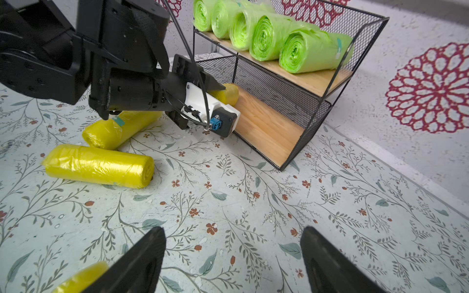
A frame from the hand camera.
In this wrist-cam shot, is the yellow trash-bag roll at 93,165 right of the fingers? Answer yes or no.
No.

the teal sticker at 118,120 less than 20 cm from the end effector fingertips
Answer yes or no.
No.

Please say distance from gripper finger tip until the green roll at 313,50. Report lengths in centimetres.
Around 24 cm to the green roll at 313,50.

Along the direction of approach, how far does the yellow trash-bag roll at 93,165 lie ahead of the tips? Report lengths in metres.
Around 0.13 m to go.

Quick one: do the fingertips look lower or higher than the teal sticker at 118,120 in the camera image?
The fingertips are lower in the camera image.

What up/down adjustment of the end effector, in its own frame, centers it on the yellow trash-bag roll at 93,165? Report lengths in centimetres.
It's 4 cm down in the gripper's frame.

